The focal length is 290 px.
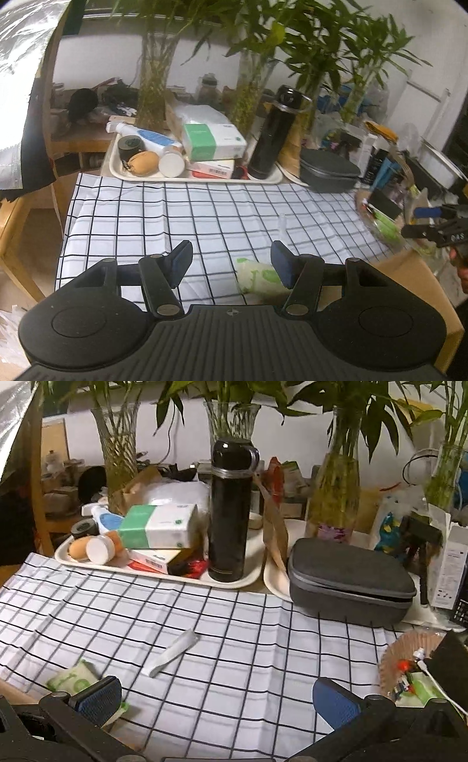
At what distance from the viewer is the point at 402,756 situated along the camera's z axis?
0.049 metres

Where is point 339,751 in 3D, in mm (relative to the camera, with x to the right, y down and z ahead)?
(26, 41, 57)

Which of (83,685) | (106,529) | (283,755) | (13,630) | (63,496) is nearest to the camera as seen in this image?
(283,755)

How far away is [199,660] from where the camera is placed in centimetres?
37.9

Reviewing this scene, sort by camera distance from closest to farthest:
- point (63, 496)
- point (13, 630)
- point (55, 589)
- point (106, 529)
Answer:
point (13, 630), point (55, 589), point (106, 529), point (63, 496)

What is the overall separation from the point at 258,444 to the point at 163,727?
3.215 ft

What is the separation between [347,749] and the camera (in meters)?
0.057

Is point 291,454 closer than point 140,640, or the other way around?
point 140,640

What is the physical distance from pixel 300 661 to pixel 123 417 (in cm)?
58.2

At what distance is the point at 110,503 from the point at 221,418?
0.342m

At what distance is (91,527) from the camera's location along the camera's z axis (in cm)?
58.4

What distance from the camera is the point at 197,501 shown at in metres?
0.589

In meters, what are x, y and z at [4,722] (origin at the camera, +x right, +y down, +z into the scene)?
(-0.065, 0.040, 0.056)

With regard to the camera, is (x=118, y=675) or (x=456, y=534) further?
(x=456, y=534)

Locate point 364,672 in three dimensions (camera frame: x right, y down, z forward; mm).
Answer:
(186, 136, 370)

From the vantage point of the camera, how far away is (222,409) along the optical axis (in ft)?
1.559

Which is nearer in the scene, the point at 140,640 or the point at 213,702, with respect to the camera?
the point at 213,702

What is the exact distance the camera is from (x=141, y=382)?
51.2cm

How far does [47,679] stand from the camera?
325 mm

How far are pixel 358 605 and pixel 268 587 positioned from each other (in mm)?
154

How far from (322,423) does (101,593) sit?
0.915 m

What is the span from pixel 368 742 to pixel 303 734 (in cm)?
27.6

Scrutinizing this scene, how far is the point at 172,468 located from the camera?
0.900 m
